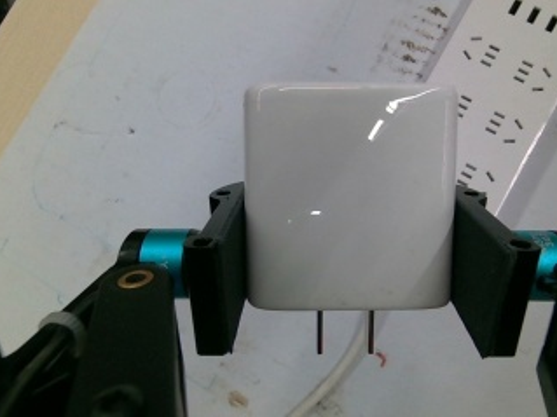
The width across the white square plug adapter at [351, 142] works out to 5.0 cm.
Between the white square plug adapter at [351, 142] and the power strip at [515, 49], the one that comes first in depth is the white square plug adapter.
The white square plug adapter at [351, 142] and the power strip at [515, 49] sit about 24.3 cm from each other.
